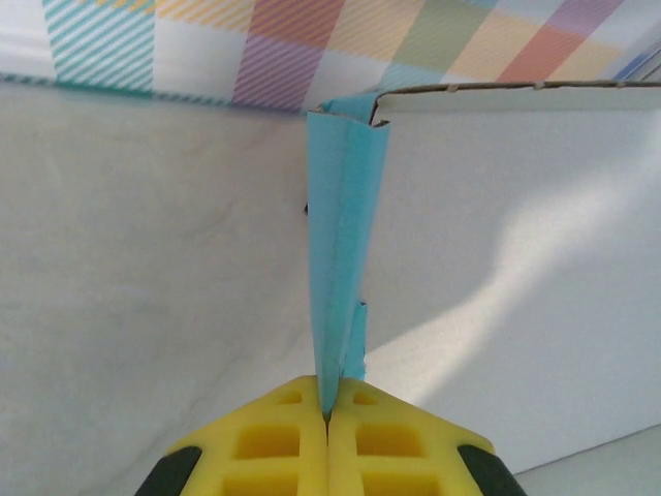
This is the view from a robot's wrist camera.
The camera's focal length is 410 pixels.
| true distance point (360, 27) to point (275, 212) | 0.222m |
| point (219, 177) camera depth | 0.409m |
| point (275, 212) camera distance | 0.415m |
| point (366, 22) vs point (67, 131) nearer camera | point (67, 131) |
| point (360, 27) depth from viewpoint | 0.435m |
| measured depth of point (63, 466) | 0.257m |
| point (74, 420) z-depth | 0.271m |
